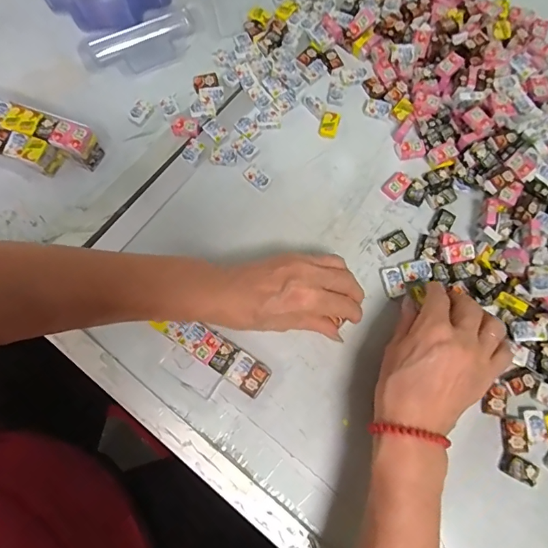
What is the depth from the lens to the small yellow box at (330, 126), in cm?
43.0
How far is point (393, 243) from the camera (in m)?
0.392
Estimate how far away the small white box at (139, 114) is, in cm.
43.5
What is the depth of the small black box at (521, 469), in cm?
33.9
